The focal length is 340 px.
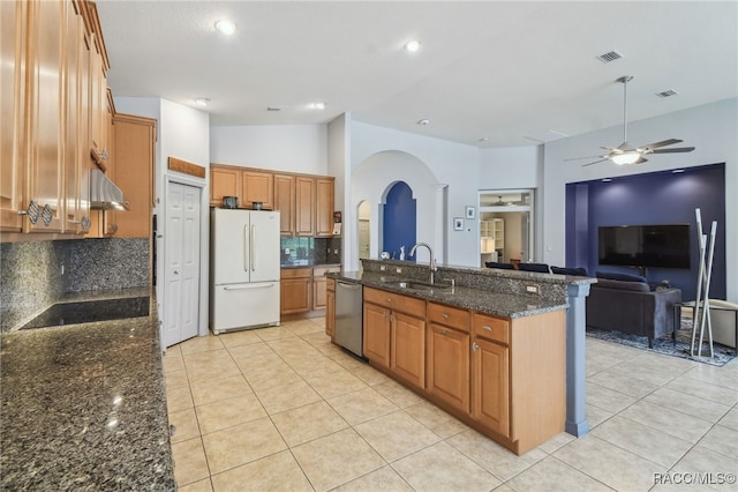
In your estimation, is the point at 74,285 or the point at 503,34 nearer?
the point at 74,285

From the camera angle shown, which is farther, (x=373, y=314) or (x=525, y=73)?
(x=525, y=73)

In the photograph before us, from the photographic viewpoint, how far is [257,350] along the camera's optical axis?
419 centimetres

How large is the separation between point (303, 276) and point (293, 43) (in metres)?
3.40

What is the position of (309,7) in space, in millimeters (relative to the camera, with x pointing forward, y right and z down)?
(2705, -466, -1870)

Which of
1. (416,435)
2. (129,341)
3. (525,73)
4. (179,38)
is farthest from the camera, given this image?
(525,73)

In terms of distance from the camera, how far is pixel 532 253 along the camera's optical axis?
26.4ft

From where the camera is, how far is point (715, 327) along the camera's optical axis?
4324 mm

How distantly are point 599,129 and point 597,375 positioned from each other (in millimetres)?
5284

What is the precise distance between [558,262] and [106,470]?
8.19 metres

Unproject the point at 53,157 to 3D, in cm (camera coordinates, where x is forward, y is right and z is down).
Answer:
(104, -95, -27)

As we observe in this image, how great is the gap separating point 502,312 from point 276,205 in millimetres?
4262

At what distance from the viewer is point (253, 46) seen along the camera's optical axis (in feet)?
10.5

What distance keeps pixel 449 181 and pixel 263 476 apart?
262 inches

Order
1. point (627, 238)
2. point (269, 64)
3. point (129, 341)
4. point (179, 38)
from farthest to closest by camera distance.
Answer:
point (627, 238) → point (269, 64) → point (179, 38) → point (129, 341)

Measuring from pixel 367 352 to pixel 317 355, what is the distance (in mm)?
724

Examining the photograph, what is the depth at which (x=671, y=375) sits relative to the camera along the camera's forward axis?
3.47 m

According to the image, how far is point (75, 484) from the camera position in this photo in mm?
649

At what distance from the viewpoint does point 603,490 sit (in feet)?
6.24

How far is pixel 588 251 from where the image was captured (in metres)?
7.45

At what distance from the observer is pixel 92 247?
2.85 metres

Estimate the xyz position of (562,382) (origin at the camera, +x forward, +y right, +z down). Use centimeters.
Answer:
(242, 136, 96)

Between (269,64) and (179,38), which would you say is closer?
(179,38)
